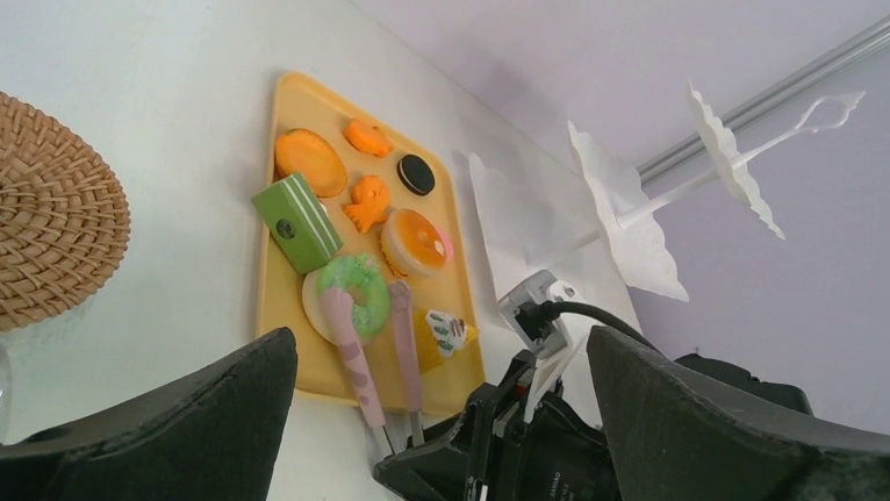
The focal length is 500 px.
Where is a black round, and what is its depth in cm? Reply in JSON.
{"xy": [415, 173], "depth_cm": 53.2}
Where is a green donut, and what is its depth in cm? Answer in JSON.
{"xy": [351, 272], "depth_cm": 37.0}
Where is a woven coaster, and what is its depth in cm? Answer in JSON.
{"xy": [40, 201], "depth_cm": 18.0}
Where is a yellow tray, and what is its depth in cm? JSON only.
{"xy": [313, 108], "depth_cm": 46.9}
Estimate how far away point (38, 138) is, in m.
0.19
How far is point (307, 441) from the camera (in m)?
0.32
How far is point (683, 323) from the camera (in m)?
0.87
